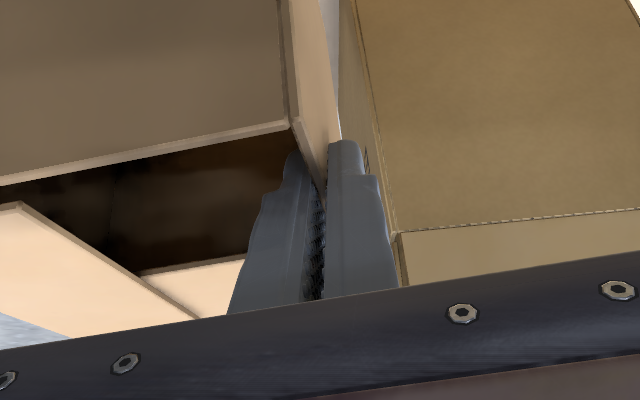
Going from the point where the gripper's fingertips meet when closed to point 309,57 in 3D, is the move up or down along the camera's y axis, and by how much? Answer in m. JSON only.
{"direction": "up", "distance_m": 0.040}

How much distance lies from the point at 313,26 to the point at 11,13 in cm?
11.8

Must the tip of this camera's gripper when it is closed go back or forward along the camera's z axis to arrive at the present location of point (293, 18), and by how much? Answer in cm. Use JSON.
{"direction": "back", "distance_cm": 4.5}

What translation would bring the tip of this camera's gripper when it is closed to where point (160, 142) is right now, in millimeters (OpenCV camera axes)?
(-45, -5, -59)

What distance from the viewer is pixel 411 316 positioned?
6.9cm

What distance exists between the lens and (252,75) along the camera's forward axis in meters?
0.132

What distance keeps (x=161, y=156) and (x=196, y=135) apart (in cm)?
18.5

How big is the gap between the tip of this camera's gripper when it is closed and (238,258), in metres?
0.048

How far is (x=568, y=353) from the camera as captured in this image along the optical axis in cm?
5.7

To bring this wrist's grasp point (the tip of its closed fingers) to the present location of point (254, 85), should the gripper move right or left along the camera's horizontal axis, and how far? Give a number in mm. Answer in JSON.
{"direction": "left", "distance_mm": 21}

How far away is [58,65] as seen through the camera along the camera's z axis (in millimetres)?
150

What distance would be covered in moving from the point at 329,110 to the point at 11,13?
0.128m

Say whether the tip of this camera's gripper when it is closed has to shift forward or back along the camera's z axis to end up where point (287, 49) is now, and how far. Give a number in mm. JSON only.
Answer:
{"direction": "back", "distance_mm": 52}

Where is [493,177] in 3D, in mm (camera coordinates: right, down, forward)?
(116, -15, 322)

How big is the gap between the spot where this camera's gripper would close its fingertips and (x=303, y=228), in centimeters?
6.5

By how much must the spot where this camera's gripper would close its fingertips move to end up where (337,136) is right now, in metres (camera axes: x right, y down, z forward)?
(0.006, -0.023, 0.067)

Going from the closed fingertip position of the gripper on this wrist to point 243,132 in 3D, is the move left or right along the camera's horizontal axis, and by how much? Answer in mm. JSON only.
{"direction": "left", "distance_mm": 23}

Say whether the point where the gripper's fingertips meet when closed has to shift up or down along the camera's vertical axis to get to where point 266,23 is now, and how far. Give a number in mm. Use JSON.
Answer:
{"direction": "up", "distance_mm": 41}

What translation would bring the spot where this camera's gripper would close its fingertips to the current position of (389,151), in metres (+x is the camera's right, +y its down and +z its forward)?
(0.045, -0.023, 0.149)

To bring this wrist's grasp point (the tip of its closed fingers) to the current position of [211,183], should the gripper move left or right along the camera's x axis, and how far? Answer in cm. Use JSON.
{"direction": "left", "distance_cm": 6.6}
